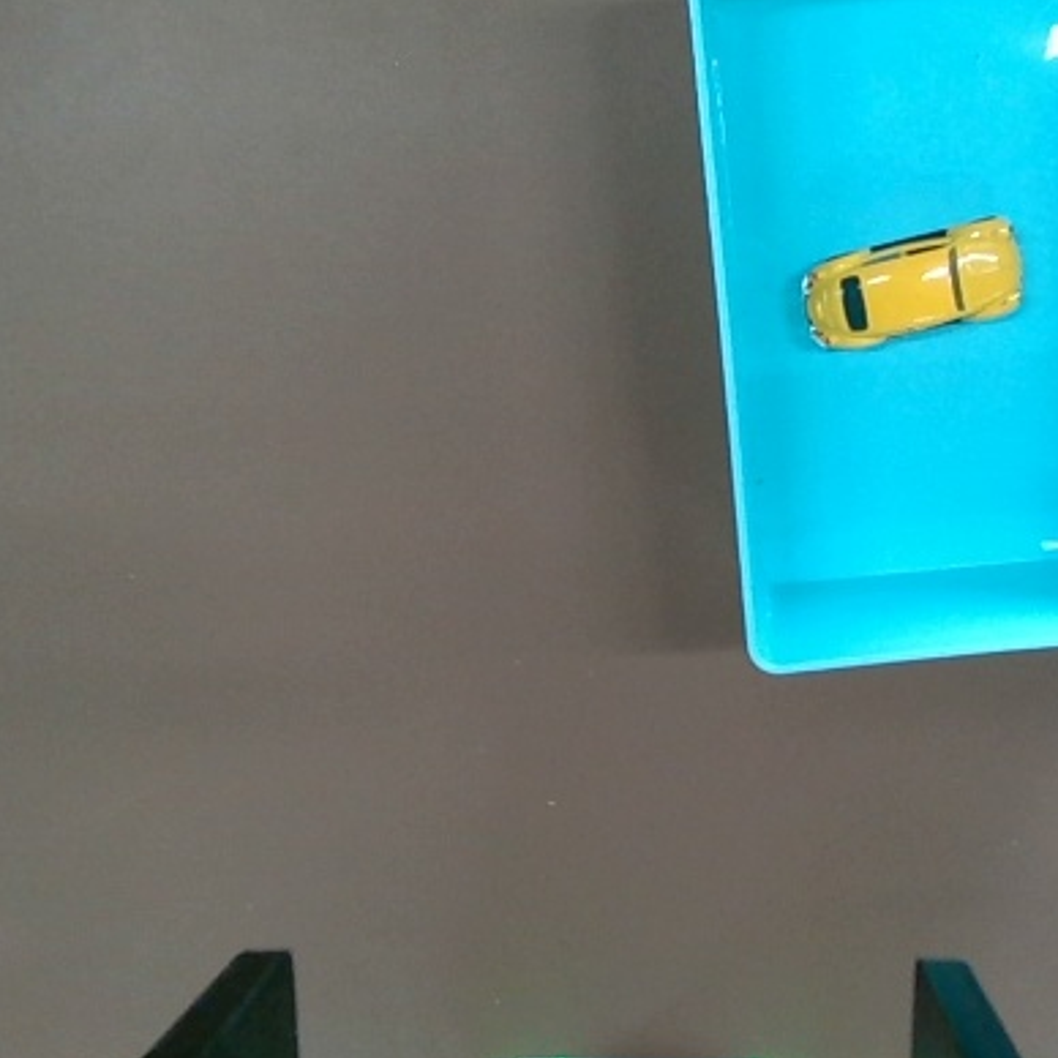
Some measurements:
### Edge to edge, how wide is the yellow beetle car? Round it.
4 cm

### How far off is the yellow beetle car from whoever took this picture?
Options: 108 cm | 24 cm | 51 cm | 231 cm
51 cm

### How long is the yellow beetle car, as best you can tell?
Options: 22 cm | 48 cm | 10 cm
10 cm

